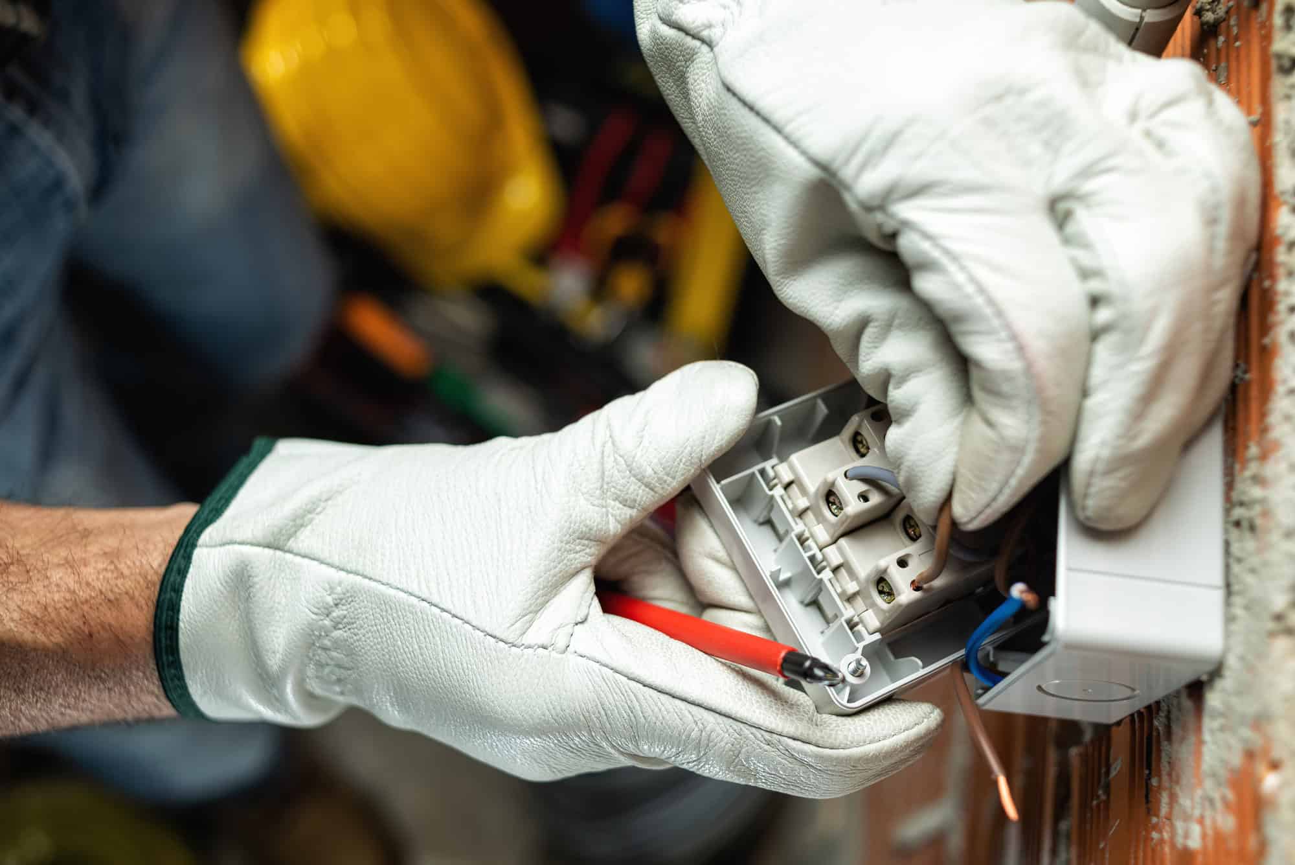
> What does the white leather glove at (498,602) measure across? (Unit: centimetres) Roughly is fine. Number only.
10
> From the screwdriver at (722,641), how far is the blue wire at (985,635)? (Unit: centimetres) Roughly is fine. Number only.
7
> how far between the brown copper wire at (983,740) and the white leather glove at (498,602)
(Unit: centimetres) Roughly is fine. Number only.
14
> Can you estimate how long the white leather glove at (498,602) is? (Unit: centimetres) Roughly is fine. Number only.
24
